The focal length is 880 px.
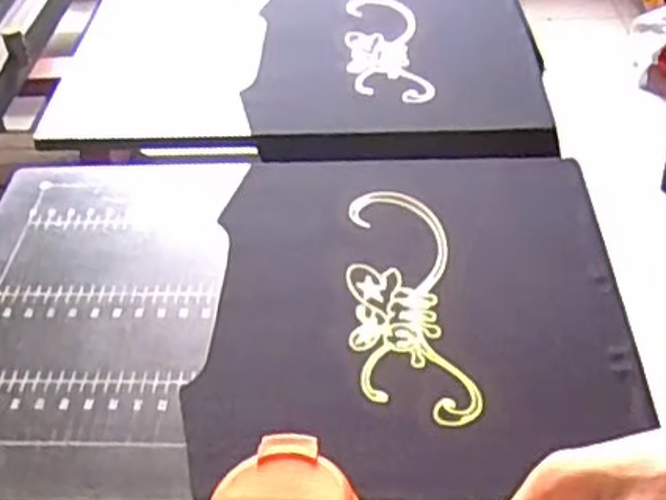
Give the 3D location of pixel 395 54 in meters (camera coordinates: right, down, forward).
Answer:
(0.084, -0.263, 1.163)

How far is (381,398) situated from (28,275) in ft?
1.191

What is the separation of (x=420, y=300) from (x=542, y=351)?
115 millimetres

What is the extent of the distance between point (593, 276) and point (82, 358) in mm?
457

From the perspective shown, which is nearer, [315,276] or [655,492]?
[655,492]

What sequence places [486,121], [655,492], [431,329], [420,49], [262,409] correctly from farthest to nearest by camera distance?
[420,49], [486,121], [431,329], [262,409], [655,492]

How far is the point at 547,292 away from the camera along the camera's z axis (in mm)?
790

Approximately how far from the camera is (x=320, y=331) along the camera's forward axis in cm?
76.3

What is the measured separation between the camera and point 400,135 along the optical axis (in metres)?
1.014

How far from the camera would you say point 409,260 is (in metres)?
0.829

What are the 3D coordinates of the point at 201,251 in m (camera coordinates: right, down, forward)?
(-0.126, 0.001, 0.838)

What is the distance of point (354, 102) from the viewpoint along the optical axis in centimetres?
106.2

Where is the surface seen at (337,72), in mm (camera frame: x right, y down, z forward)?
(6, -230, 1126)

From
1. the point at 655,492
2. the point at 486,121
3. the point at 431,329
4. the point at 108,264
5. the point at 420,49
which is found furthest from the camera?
the point at 420,49

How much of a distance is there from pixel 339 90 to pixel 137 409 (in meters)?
0.525

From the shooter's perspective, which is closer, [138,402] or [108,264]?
[138,402]

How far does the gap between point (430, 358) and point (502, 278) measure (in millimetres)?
121

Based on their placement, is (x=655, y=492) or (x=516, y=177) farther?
(x=516, y=177)

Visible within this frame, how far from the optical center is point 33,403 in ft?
2.365

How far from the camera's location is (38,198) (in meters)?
0.922

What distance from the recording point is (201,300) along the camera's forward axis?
801 millimetres

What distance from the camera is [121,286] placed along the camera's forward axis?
0.823 meters

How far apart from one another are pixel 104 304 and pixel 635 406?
1.516 ft
